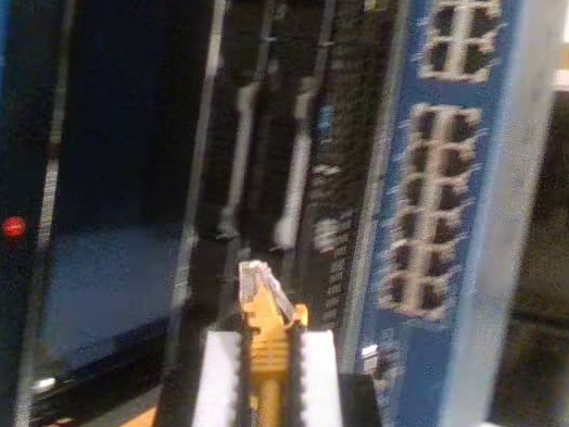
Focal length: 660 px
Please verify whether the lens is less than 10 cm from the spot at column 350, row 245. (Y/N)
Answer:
N
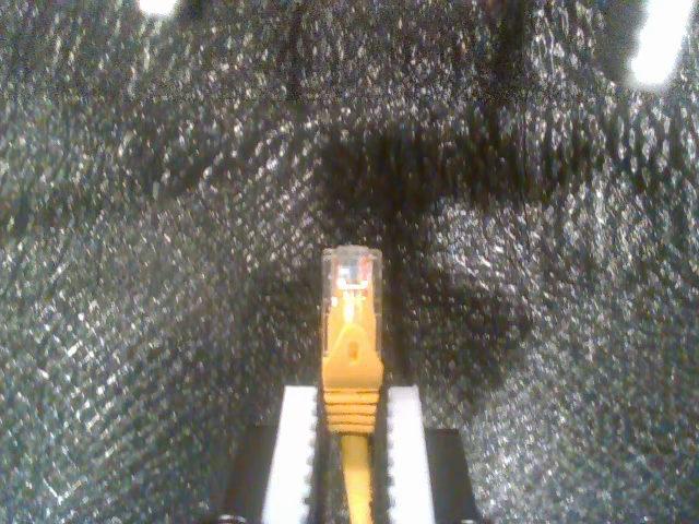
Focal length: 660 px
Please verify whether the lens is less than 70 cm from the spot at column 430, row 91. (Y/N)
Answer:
Y
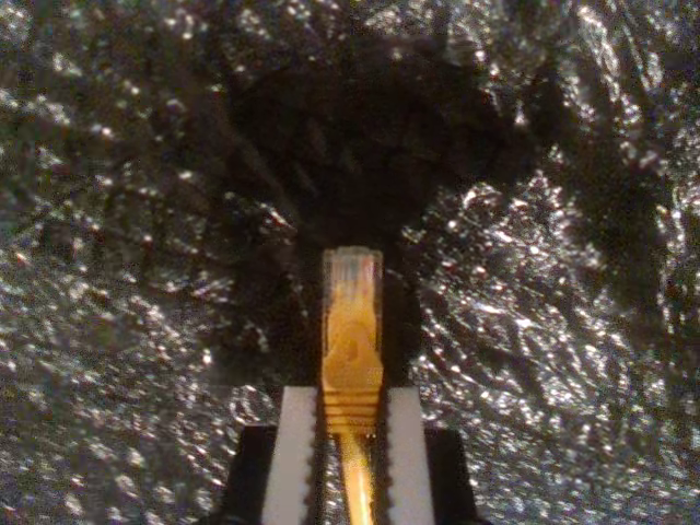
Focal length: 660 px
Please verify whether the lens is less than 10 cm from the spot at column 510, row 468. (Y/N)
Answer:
N
